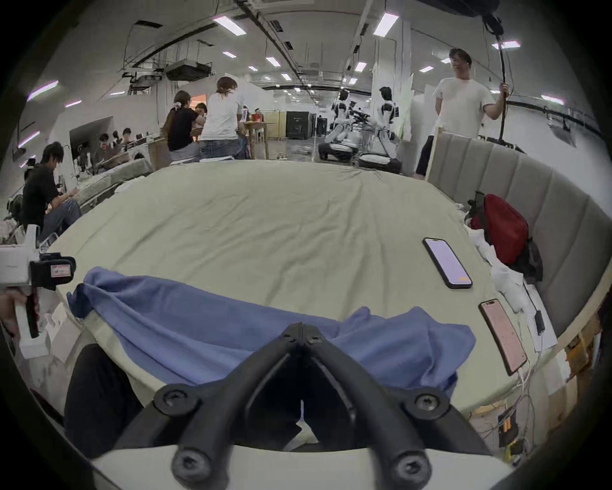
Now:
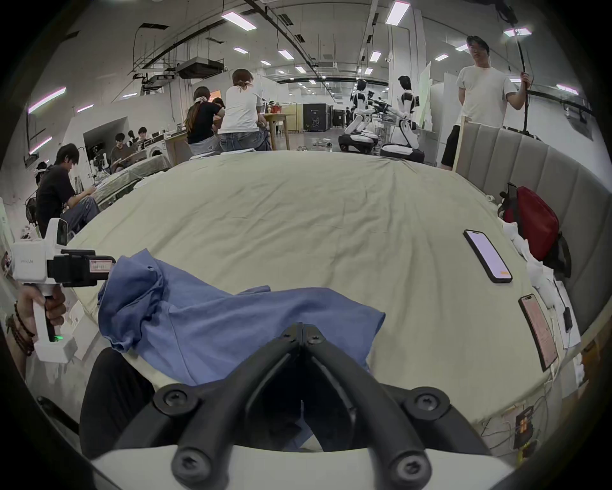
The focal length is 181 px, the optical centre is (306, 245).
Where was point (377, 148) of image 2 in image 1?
[356, 157]
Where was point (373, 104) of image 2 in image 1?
[353, 114]
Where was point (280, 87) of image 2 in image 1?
[264, 94]
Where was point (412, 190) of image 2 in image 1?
[377, 200]
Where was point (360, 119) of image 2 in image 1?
[341, 128]
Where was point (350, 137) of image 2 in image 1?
[329, 145]
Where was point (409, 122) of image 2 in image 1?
[387, 132]
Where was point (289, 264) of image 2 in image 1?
[245, 270]
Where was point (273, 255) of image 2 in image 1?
[232, 262]
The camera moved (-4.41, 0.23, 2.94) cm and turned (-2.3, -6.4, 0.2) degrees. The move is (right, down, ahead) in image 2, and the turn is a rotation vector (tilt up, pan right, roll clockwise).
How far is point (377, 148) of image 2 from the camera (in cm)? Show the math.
In image 1: (356, 157)
Lens distortion: too large to triangulate
Estimated depth ≈ 318.4 cm
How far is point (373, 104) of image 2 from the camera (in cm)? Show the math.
In image 1: (353, 114)
Lens distortion: too large to triangulate
Estimated depth ≈ 232.8 cm
